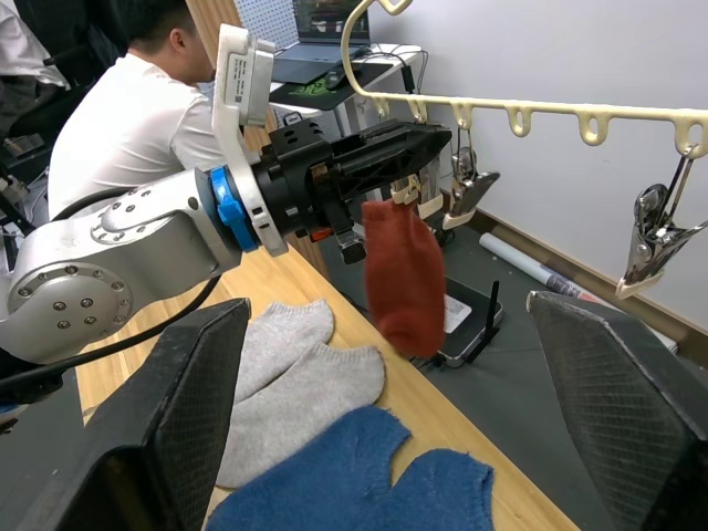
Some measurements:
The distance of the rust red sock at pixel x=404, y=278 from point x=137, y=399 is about thirty-one centimetres.
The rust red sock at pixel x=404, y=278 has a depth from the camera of thirty-six centimetres.
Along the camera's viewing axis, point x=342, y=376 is forty-one centimetres out.
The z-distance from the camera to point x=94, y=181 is seventy-eight centimetres.
